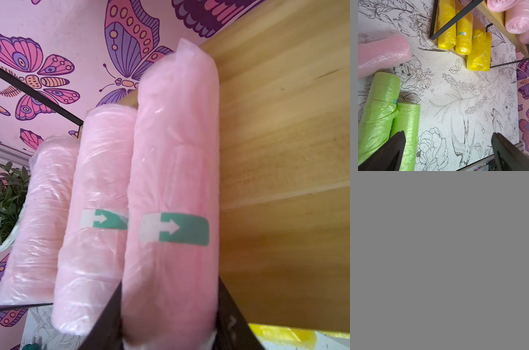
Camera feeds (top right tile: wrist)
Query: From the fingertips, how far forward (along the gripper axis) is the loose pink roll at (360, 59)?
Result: Approx. 10.5cm
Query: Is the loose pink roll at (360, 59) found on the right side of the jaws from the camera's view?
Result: No
